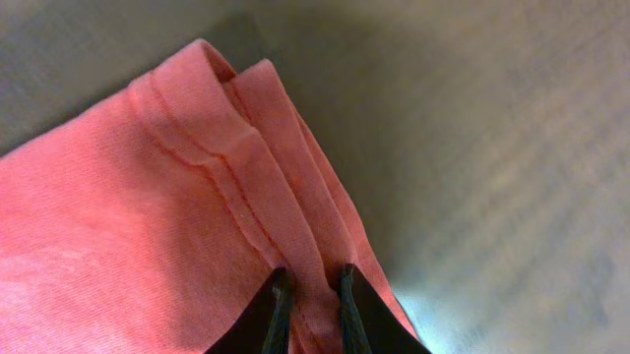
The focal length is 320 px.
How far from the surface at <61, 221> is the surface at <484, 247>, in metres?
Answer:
Approx. 0.128 m
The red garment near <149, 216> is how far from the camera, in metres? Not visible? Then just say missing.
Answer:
Approx. 0.092 m
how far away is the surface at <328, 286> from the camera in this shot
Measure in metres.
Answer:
Approx. 0.092 m
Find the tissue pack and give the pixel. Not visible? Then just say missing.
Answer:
missing
